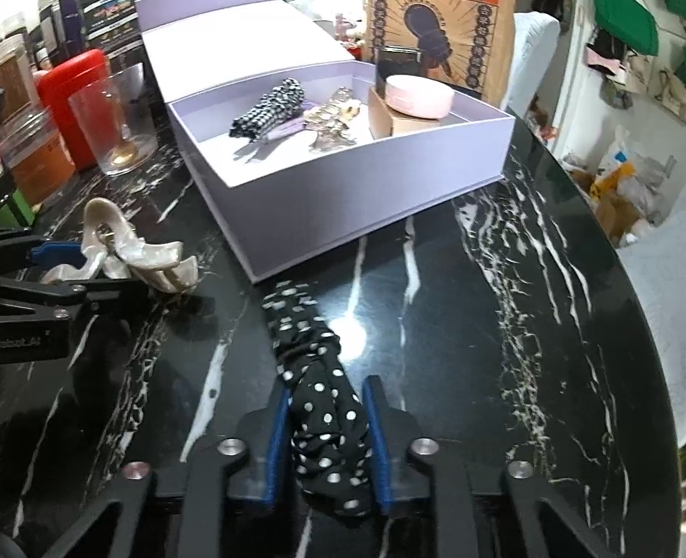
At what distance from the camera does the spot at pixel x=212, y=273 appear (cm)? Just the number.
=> 17.3
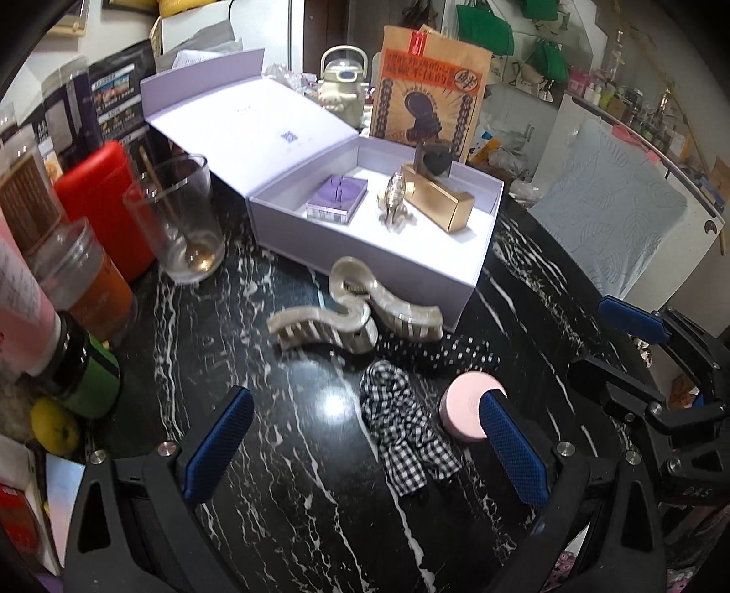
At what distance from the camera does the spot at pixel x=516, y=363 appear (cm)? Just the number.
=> 22.1
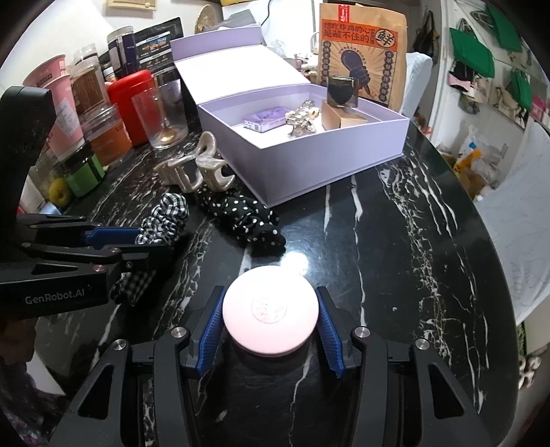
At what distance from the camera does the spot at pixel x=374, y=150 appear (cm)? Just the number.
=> 20.7
